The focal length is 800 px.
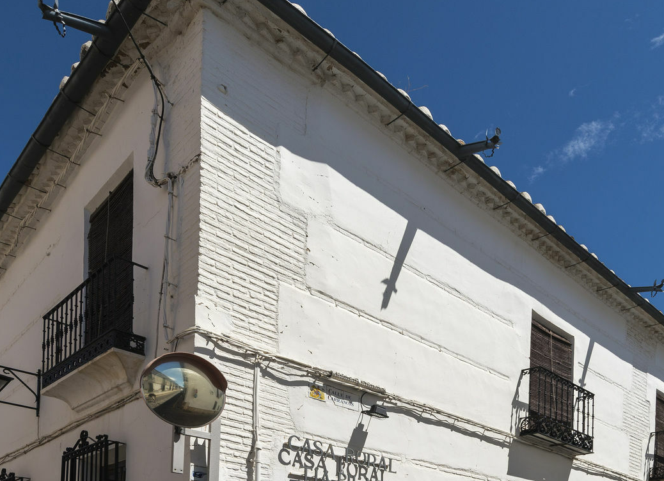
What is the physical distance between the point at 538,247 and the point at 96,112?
595cm

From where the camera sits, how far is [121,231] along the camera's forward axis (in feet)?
28.2

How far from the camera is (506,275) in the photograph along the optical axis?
10.4 meters

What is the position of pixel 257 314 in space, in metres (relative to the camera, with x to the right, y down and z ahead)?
(-0.63, 0.65, 7.00)

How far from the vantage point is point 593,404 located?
11653 millimetres

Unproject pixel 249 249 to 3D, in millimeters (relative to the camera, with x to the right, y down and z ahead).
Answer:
(-701, 92, 7121)

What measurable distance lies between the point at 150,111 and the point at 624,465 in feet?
29.5

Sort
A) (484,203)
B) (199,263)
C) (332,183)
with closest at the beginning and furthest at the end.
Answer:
(199,263)
(332,183)
(484,203)

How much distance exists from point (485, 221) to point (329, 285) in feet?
10.6

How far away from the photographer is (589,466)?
11060 mm

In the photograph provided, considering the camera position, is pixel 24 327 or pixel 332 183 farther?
pixel 24 327

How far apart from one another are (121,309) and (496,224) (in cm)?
490

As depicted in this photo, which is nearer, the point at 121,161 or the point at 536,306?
the point at 121,161

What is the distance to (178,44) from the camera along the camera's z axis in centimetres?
766

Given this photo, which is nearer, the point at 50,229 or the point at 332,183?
the point at 332,183

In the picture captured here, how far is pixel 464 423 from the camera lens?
29.2 feet

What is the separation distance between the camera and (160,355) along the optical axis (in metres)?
6.65

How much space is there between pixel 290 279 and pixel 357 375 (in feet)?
4.00

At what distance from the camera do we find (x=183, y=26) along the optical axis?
7556mm

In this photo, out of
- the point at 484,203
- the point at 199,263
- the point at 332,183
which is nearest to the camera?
the point at 199,263

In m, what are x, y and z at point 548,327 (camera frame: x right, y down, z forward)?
(3.09, 1.23, 11.06)

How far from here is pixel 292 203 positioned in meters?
7.60

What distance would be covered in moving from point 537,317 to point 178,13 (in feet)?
20.2
